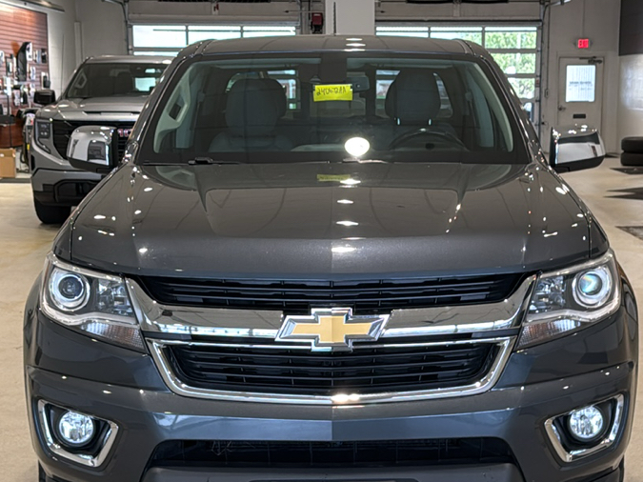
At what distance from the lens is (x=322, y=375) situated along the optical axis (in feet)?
7.98

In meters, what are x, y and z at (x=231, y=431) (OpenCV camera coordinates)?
(-0.19, 0.41, 2.38)

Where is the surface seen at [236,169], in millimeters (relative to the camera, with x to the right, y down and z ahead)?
(-246, -208, 3263)

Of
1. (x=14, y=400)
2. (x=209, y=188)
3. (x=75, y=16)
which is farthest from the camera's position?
(x=75, y=16)

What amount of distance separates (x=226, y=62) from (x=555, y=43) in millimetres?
23448

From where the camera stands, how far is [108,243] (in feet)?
8.57

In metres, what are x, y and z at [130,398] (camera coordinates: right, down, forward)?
(-0.42, 0.34, 2.43)

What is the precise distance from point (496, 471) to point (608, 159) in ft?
72.3

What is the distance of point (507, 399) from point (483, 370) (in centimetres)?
9

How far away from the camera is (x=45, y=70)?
22.5m

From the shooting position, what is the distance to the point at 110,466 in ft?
8.12

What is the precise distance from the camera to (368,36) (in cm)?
407

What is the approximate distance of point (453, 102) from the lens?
363 cm

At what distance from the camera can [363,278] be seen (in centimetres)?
244

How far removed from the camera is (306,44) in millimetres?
3867

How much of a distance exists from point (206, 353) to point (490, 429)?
25.3 inches

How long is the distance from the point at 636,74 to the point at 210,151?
73.4 ft

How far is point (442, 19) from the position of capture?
1044 inches

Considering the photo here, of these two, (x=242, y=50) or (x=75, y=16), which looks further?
(x=75, y=16)

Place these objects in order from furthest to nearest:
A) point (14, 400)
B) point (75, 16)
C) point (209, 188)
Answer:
point (75, 16) → point (14, 400) → point (209, 188)

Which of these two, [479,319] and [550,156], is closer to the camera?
[479,319]

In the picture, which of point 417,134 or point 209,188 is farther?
point 417,134

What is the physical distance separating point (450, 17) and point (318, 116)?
23.5m
